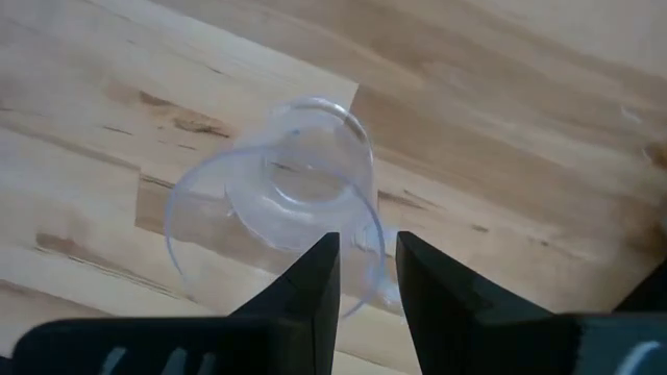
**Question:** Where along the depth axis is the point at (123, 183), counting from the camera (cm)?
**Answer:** around 20.3 cm

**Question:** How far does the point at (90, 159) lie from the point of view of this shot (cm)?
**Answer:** around 19.7 cm

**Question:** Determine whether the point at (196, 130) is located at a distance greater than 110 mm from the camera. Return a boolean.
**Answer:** true

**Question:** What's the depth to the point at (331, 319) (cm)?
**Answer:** around 8.1 cm

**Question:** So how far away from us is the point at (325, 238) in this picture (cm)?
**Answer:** around 10.0 cm

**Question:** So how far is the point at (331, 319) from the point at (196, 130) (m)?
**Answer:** around 0.143 m

